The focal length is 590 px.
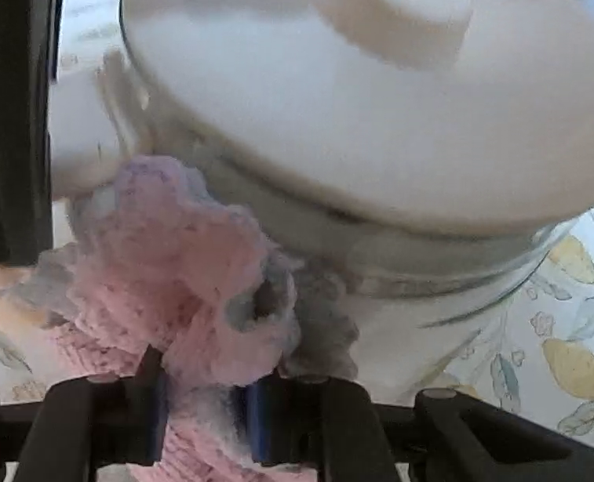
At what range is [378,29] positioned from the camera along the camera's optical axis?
4.96 inches

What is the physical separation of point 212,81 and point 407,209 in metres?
0.05

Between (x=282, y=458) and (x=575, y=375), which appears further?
(x=575, y=375)

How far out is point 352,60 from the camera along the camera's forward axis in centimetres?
12.6

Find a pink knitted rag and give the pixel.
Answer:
[177, 306]

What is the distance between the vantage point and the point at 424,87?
126 millimetres

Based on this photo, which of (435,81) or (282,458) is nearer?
(282,458)

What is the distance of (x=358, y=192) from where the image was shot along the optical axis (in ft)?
0.35

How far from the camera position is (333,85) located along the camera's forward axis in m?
0.12

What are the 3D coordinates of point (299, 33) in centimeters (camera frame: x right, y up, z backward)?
(0.1, 4.6, -12.8)

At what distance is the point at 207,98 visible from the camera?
11.4cm

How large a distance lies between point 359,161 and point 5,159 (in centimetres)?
6.7

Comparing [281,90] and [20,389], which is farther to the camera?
[20,389]

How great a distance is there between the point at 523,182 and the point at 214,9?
0.08 metres

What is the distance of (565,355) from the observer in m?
0.30

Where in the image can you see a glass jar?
(443,281)

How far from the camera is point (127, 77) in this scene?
0.14 metres

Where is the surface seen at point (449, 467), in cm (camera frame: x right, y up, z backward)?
(2.3, -3.3, -8.1)

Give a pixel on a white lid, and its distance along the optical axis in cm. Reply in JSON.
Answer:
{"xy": [365, 78], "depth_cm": 12.4}

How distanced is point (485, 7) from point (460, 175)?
0.07m
